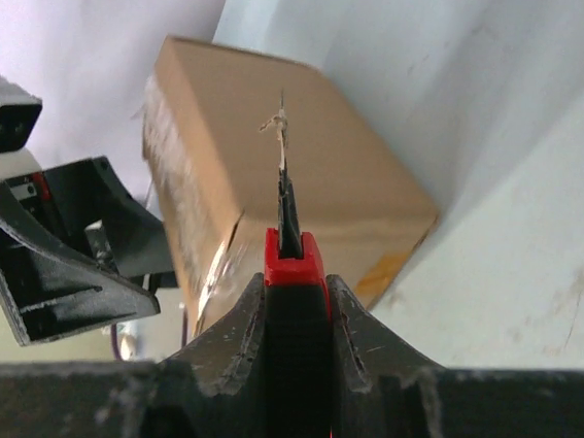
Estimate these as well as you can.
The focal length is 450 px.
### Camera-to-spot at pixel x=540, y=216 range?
0.197 m

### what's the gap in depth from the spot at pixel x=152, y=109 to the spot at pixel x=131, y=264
0.065 m

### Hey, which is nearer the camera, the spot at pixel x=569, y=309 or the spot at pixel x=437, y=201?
the spot at pixel x=569, y=309

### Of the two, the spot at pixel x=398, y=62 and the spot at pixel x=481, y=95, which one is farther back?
the spot at pixel x=398, y=62

